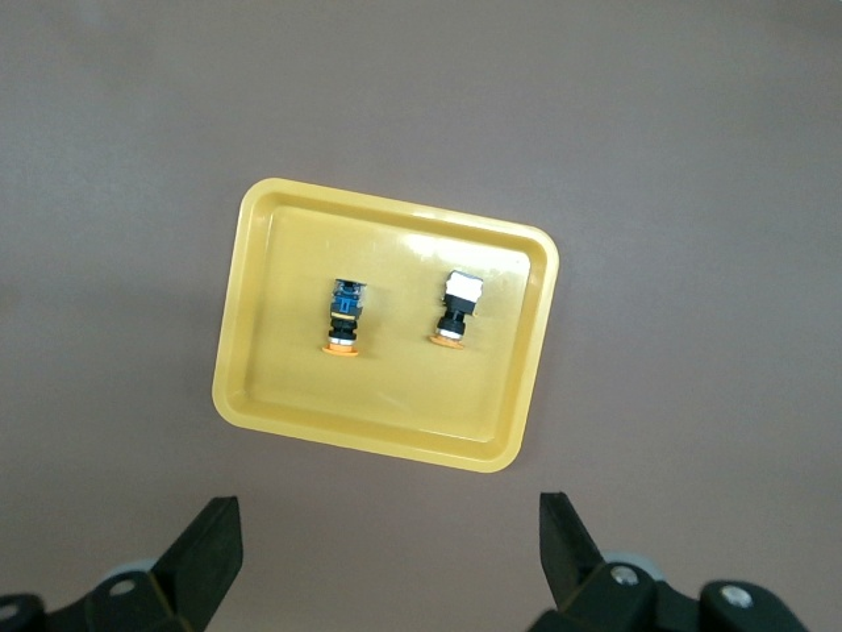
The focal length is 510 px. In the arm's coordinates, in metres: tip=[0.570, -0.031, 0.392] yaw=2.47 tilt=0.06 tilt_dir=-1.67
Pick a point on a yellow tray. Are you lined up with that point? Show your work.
Yellow tray: pixel (413, 398)
Where the gripper would land: (422, 348)
Error right in the image ≈ -0.010 m
Error up in the image ≈ -0.054 m
Image right, in the arm's axes = (cos(yaw), sin(yaw)) = (cos(2.47), sin(2.47)) = (-0.783, 0.622)
Image up, in the arm's axes = (-sin(yaw), cos(yaw)) = (-0.622, -0.783)
Move = error right × image right + error up × image up = -0.010 × (-0.783, 0.622) + (-0.054) × (-0.622, -0.783) = (0.041, 0.036) m
New position = tip + move = (0.570, -0.031) + (0.041, 0.036) = (0.611, 0.005) m
Length of the move = √(0.041² + 0.036²) = 0.055 m
Lined up (within 0.02 m)? 0.055 ≥ 0.02, so no
